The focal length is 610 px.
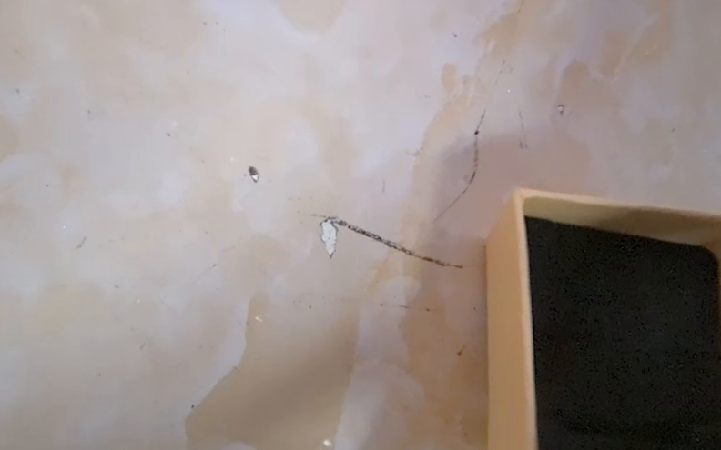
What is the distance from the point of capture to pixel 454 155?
151mm

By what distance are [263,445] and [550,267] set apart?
6.9 centimetres

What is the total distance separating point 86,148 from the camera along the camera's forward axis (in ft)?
0.389

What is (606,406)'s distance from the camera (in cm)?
12.8

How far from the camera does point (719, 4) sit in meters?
0.192

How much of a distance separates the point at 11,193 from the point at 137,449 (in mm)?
53

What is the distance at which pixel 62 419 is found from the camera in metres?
0.111

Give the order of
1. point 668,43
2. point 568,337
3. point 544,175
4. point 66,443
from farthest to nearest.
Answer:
point 668,43 → point 544,175 → point 568,337 → point 66,443

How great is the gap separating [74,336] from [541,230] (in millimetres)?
99

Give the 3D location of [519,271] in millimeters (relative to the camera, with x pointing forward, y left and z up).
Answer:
(130, -32, -9)

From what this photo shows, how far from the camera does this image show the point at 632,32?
0.178 m

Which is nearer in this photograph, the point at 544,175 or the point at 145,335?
the point at 145,335

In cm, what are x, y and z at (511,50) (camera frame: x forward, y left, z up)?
(16.2, -3.8, 4.2)

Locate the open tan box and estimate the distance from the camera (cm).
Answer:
[507, 391], 12.8 cm

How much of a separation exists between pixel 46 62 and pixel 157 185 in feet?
0.107

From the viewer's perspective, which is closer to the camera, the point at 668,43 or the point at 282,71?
the point at 282,71

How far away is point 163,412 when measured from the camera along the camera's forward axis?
11.8 cm

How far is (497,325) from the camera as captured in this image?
13.8 cm
